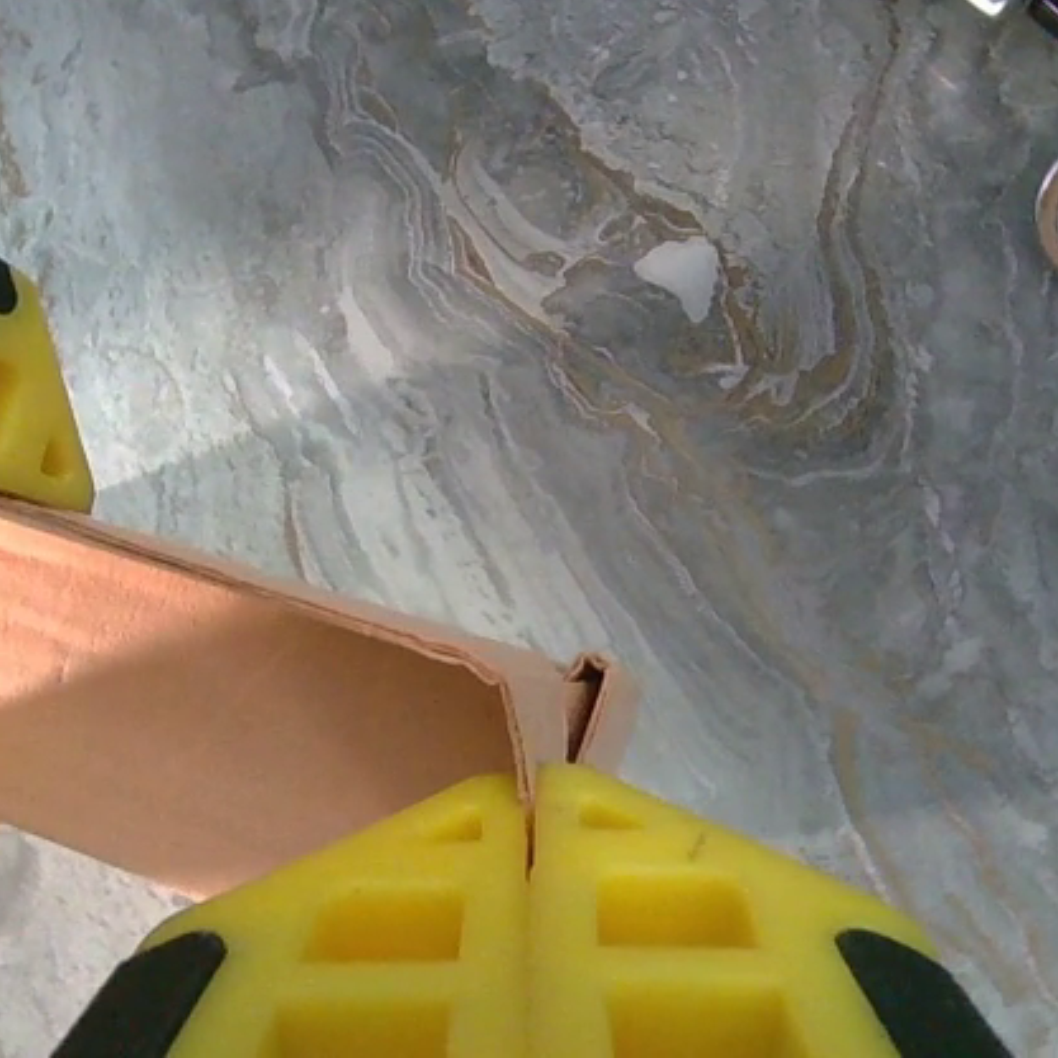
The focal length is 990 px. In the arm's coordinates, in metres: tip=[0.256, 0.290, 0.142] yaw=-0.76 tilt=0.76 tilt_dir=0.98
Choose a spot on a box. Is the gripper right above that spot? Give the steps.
Box: at (173, 714)
Spot straight below the gripper: (624, 786)
Gap right in the image ≈ -0.044 m
Gap up in the image ≈ 0.012 m
Image right, in the arm's axes = (cos(yaw), sin(yaw)) = (cos(-0.76), sin(-0.76)) = (0.725, -0.689)
Image up, in the arm's axes = (-sin(yaw), cos(yaw)) = (0.689, 0.725)
Move = gap right × image right + gap up × image up = -0.044 × (0.725, -0.689) + 0.012 × (0.689, 0.725) = (-0.024, 0.039) m
New position = tip + move = (0.256, 0.290) + (-0.024, 0.039) = (0.232, 0.329) m
Length of the move = √((-0.024)² + 0.039²) = 0.046 m
Lined up (within 0.02 m)? 0.046 ≥ 0.02, so no
